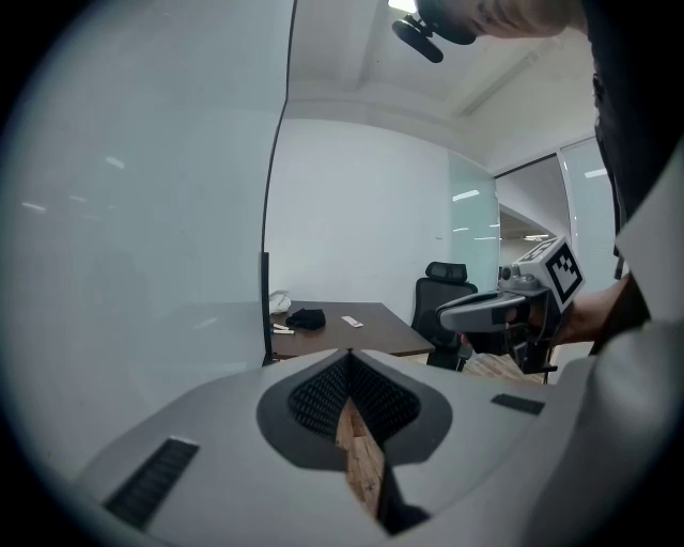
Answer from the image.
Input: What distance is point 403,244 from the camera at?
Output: 143 centimeters
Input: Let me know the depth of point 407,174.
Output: 137 centimeters
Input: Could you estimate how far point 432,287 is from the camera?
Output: 130 centimeters
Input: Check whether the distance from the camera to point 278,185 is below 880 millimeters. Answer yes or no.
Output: no
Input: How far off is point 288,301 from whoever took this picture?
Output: 109 centimeters
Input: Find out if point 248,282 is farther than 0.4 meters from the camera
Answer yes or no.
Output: no
